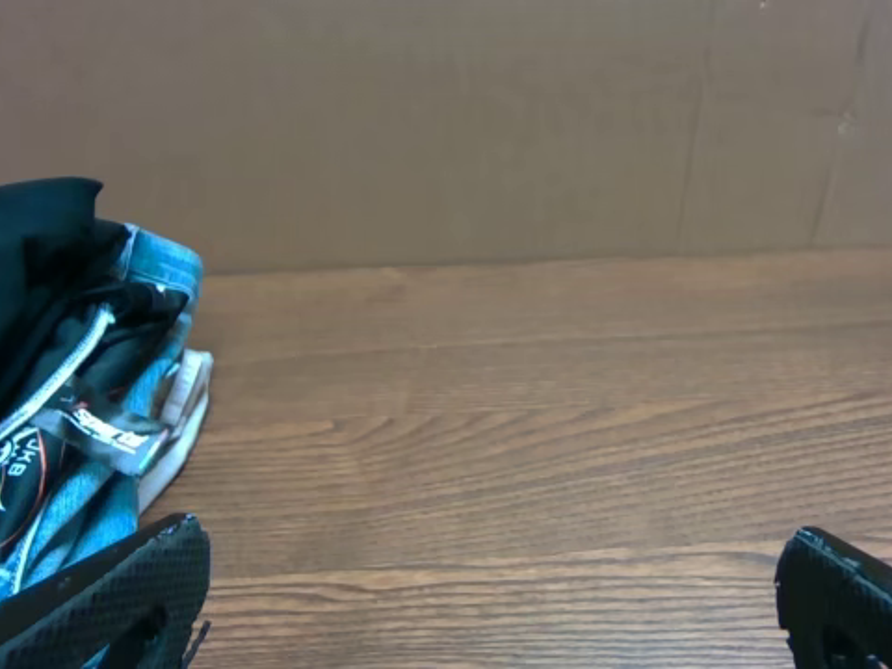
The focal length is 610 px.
<question>Would you say the cloth at (x=84, y=519) is left or right of the gripper?</question>
<answer>Hmm, left.</answer>
<question>Still short of the cloth at (x=84, y=519) after the jaws advance 10 centimetres straight ahead?</question>
<answer>Yes</answer>
